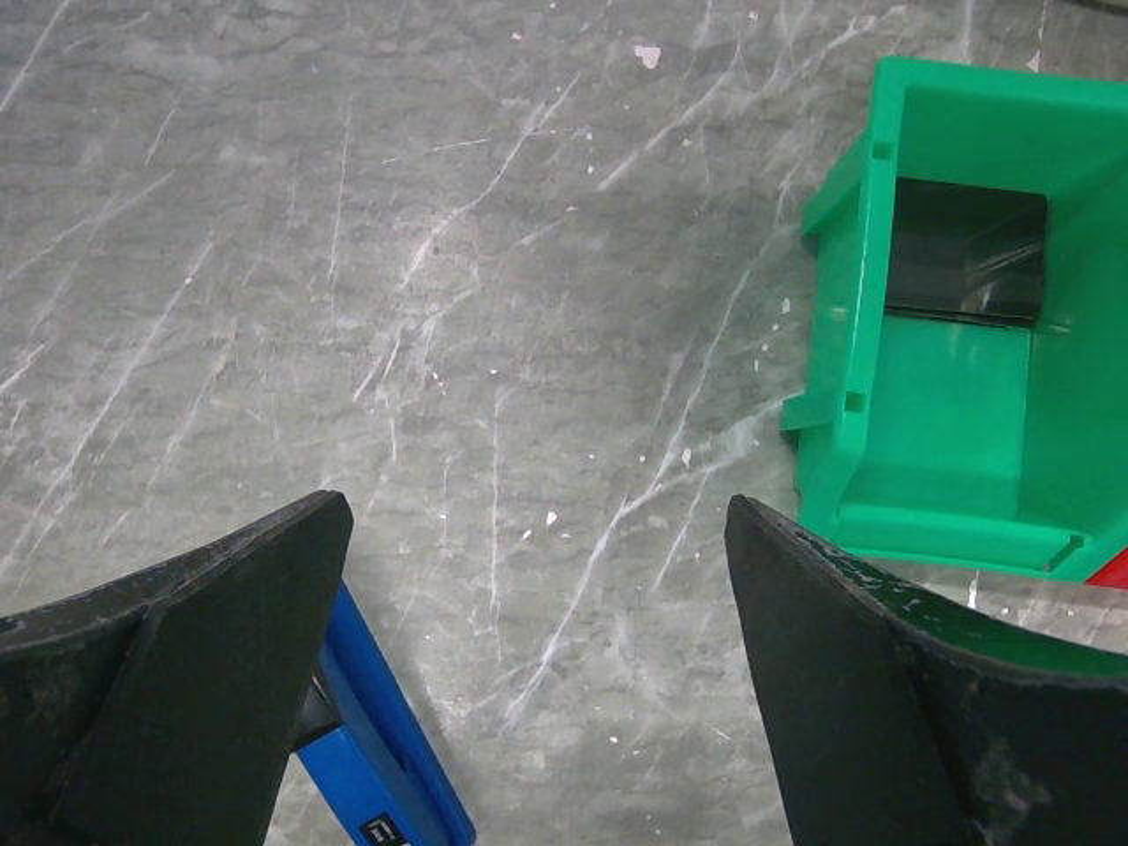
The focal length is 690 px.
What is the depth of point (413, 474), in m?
0.316
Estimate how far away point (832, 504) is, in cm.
26.0
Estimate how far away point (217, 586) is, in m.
0.097
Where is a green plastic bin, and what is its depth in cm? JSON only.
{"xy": [961, 436], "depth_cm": 31.0}
